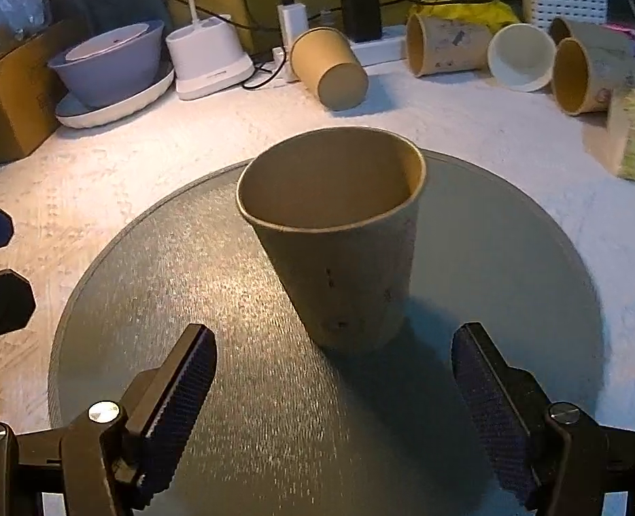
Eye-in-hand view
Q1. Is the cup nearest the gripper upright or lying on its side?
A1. It is standing upright.

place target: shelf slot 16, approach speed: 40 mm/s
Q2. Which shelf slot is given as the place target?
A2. The place target is shelf slot 16.

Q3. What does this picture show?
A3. A brown paper cup stands on a round grey mat between two black gripper fingers, with more cups, bowls and other items at the back of a pale table.

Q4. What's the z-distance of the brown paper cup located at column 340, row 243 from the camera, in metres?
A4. about 0.134 m

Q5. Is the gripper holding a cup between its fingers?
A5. No, it isn't.

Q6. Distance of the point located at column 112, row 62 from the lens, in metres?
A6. about 0.413 m

